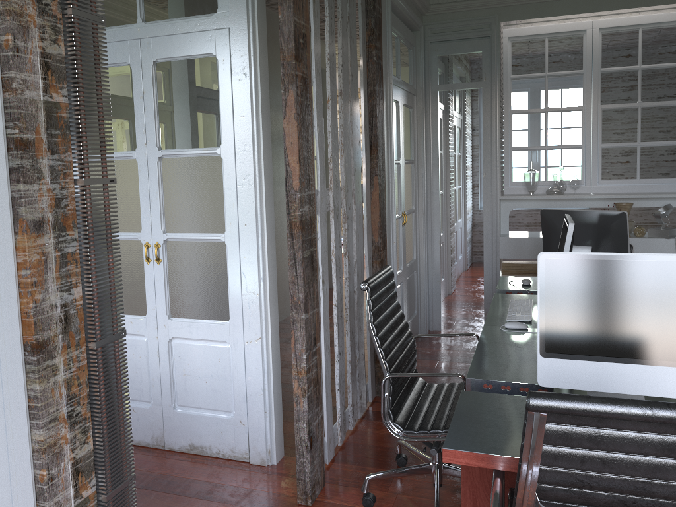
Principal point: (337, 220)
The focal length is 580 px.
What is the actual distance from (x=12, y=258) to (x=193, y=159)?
175cm

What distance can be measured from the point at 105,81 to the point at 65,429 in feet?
2.77

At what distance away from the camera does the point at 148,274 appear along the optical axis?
310 cm

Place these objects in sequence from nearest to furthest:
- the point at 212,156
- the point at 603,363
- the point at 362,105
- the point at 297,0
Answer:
the point at 603,363 → the point at 297,0 → the point at 212,156 → the point at 362,105

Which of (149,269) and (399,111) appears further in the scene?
(399,111)

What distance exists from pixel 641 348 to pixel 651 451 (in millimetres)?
608

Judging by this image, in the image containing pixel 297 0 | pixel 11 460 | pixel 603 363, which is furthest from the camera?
pixel 297 0

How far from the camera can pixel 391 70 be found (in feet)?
12.8

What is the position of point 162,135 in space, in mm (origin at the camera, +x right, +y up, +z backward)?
(-900, 437, -3002)

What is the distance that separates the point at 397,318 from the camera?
2729 millimetres

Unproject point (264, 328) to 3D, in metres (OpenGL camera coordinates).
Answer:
(-0.37, -0.53, -2.90)

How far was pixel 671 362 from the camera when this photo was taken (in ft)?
5.57

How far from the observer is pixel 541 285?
6.00ft

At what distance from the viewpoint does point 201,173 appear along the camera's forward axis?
295cm

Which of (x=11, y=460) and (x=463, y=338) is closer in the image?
(x=11, y=460)

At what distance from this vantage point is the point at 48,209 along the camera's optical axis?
132cm

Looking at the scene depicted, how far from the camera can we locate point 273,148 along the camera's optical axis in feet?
18.4

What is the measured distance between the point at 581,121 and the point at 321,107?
3117mm

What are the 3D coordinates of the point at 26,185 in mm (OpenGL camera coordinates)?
(-674, 76, -1263)

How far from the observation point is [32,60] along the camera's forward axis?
1.28 m

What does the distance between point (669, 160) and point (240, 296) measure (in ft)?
12.8

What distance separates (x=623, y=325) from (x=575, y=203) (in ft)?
11.4
